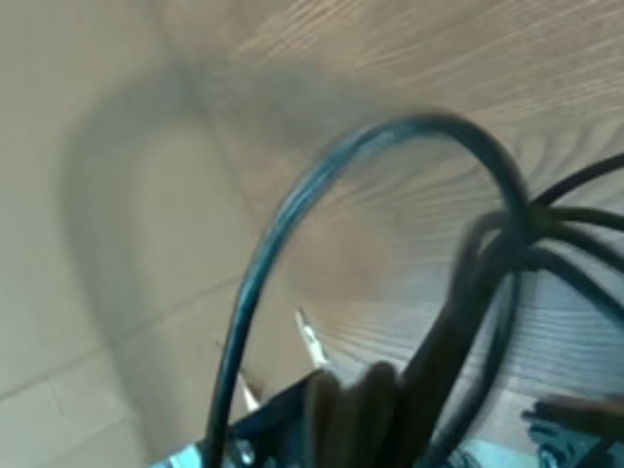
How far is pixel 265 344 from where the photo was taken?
3.221 ft

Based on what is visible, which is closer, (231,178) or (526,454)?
(526,454)

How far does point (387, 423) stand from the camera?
0.300ft

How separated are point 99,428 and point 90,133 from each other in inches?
13.29

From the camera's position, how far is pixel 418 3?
510mm

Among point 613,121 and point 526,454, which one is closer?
point 613,121

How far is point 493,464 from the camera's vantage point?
0.712 metres

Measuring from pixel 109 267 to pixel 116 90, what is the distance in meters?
0.206

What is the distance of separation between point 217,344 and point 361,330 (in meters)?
0.209

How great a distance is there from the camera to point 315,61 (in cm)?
65.8

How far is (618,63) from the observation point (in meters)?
0.397

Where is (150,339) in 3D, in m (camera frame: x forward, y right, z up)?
(0.926, -0.189, -0.124)

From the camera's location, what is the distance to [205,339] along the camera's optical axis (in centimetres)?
95.4

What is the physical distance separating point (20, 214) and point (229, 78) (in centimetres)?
27.6

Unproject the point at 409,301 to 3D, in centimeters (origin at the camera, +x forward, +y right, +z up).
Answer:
(71.8, 9.1, -6.2)

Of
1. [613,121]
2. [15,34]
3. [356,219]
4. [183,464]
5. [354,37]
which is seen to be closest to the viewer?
[613,121]

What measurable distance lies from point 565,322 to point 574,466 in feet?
0.336

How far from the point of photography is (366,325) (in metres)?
0.821

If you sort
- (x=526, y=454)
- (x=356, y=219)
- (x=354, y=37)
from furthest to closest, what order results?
(x=356, y=219), (x=526, y=454), (x=354, y=37)

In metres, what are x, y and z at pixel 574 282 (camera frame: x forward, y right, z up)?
(0.501, 0.172, -0.031)

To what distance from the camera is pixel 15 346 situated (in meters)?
0.863

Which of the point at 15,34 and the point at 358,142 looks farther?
the point at 15,34

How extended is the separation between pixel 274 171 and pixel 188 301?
0.212 m
